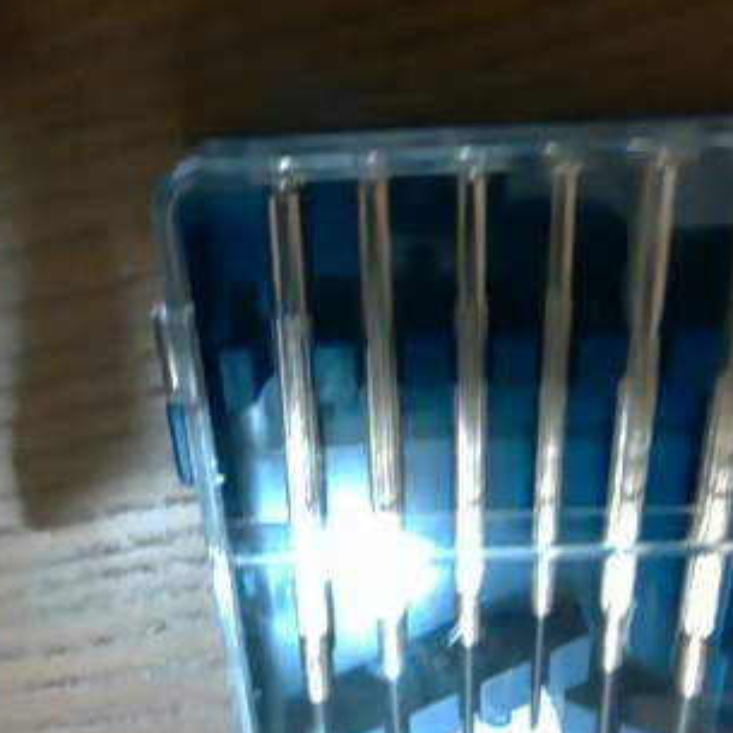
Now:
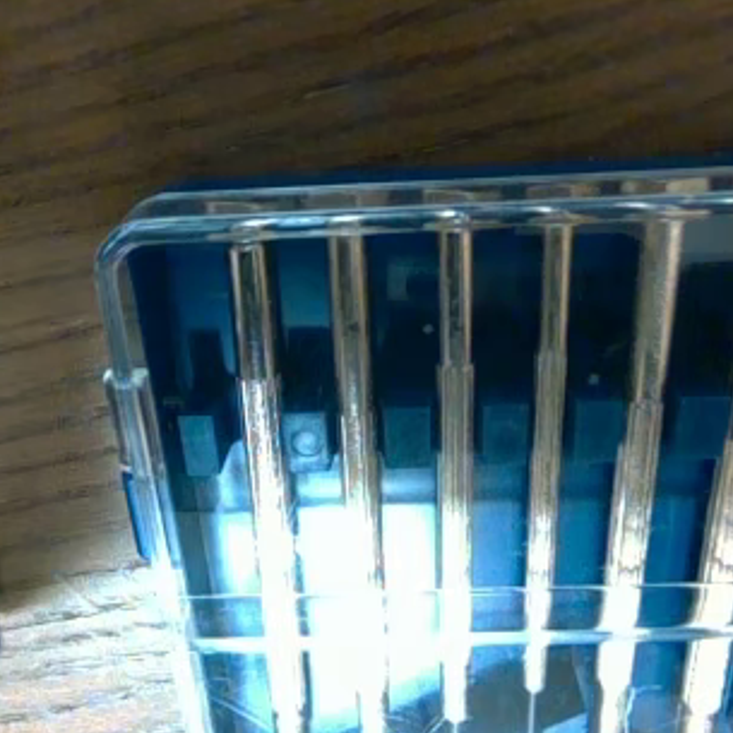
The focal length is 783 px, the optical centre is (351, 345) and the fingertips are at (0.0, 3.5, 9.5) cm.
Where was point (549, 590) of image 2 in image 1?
[555, 514]
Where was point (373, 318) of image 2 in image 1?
[396, 262]
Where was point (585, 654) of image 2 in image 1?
[589, 578]
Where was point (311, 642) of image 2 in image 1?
[334, 570]
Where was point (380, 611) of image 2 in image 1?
[399, 535]
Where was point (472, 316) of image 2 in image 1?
[486, 256]
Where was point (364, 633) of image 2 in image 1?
[383, 557]
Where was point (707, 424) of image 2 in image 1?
[700, 360]
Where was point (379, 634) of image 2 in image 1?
[397, 558]
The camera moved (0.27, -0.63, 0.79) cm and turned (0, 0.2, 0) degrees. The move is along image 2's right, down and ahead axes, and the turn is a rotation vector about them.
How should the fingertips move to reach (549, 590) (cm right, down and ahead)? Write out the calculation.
Match in image 1: (555, 514)
Lens distortion: small
With the camera's turn undone = (555, 514) rotated by (0, -0.2, 0) degrees = (552, 514)
Parallax in y = 514 - 590 = -76 px
Pixels from centre = 514 - 345 = 169 px
Depth = (focal length · move down - pixels from centre · move ahead) / parallax = (783 · (-0.63) - 169 · 0.79) / (-76) = (-493.29 - 133.51) / (-76) = -626.8 / (-76) = 8.2 cm
Right of the camera = (x - centre x) · depth / focal length = (549 - 351) · 8.2 / 783 = 2.1 cm
Down from the camera = (y - centre y) · depth / focal length = (590 - 345) · 8.2 / 783 = 2.6 cm
Offset = (right, down, depth) - fingertips = (2.1, 2.6, 8.2) - (0.0, 3.5, 9.5) = (2.1, -0.9, -1.3) cm
Between the fingers? maybe
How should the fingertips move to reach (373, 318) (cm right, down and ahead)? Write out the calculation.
Match in image 1: (396, 262)
Lens distortion: small
With the camera's turn undone = (396, 262) rotated by (0, -0.2, 0) degrees = (393, 262)
Parallax in y = 262 - 318 = -56 px
Pixels from centre = 262 - 345 = -83 px
Depth = (focal length · move down - pixels from centre · move ahead) / parallax = (783 · (-0.63) - (-83) · 0.79) / (-56) = (-493.29 - (-65.57)) / (-56) = -427.72 / (-56) = 7.6 cm
Right of the camera = (x - centre x) · depth / focal length = (373 - 351) · 7.6 / 783 = 0.2 cm
Down from the camera = (y - centre y) · depth / focal length = (318 - 345) · 7.6 / 783 = -0.3 cm
Offset = (right, down, depth) - fingertips = (0.2, -0.3, 7.6) - (0.0, 3.5, 9.5) = (0.2, -3.8, -1.9) cm
Between the fingers? no
